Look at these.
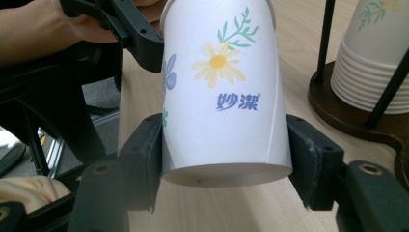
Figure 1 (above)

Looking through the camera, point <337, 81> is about 7 inches away.
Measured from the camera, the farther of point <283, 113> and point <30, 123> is point <30, 123>.
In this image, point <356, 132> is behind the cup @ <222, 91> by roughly 4 inches.
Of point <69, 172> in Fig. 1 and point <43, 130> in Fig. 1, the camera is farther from point <43, 130> in Fig. 1.
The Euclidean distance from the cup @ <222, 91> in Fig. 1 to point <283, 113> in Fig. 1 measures 1 inch.
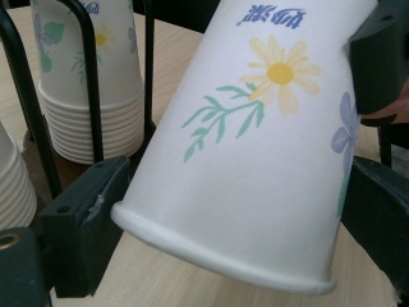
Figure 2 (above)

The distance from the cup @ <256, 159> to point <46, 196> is 7 inches.
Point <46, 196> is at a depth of 7 inches.
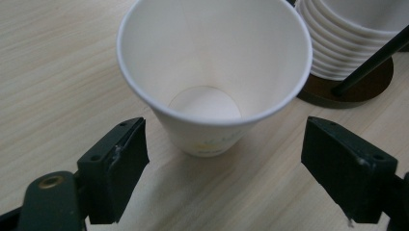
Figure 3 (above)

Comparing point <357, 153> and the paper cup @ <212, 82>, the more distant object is the paper cup @ <212, 82>.
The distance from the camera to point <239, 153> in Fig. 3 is 6 inches.
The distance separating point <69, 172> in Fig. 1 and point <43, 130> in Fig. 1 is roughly 42 inches.
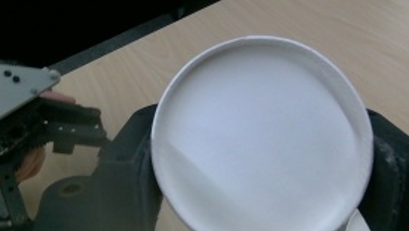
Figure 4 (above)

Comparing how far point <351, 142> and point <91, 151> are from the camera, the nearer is point <351, 142>.
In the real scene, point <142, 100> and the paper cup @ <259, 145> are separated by 14 inches, point to point.
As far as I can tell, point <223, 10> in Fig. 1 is 3 inches from the camera.
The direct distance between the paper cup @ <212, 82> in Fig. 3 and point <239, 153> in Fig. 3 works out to 2 inches.
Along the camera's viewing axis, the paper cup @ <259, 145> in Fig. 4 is 3 inches out.
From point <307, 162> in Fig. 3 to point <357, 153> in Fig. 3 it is 1 inch.
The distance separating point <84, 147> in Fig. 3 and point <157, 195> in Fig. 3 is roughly 2 inches.
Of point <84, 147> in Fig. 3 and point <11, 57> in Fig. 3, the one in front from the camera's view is point <84, 147> in Fig. 3.
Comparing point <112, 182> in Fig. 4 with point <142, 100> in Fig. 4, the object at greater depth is point <142, 100> in Fig. 4.
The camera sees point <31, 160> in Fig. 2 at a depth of 8 inches.
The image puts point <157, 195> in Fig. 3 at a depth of 5 inches.
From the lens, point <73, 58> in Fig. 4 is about 57 inches away.
